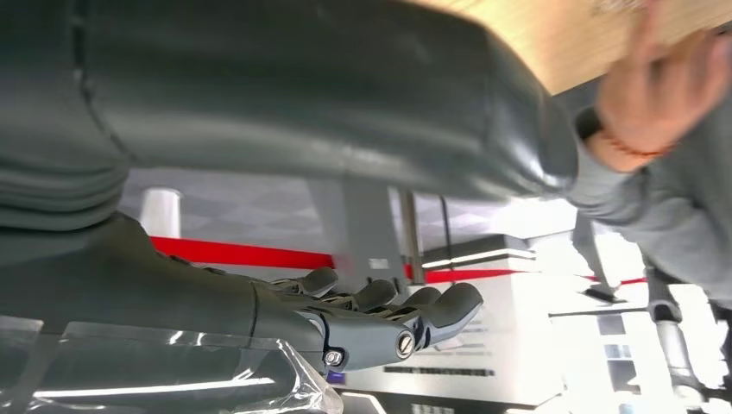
point x=181, y=177 range from camera: 8.8 ft
distance from point x=470, y=336 to point x=181, y=177: 15.1 ft
point x=470, y=336 z-depth: 18.2 ft
